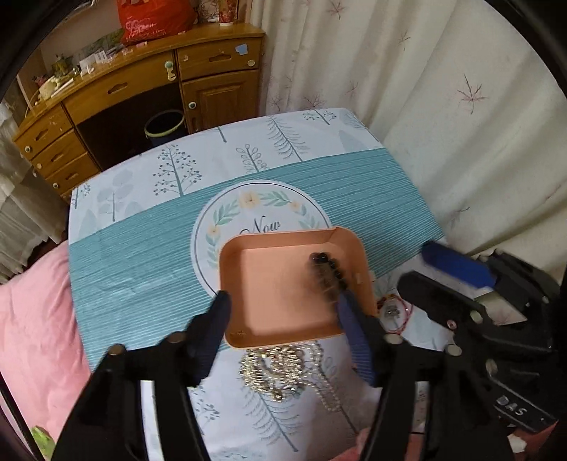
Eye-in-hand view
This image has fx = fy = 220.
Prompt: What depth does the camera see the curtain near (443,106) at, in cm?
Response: Roughly 24.4cm.

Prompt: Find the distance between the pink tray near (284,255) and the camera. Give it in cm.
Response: That's 29.2cm.

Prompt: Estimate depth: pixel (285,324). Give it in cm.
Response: About 25.8cm from the camera.

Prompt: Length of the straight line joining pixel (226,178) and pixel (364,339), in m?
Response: roughly 0.312m

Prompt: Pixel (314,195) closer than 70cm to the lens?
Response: yes

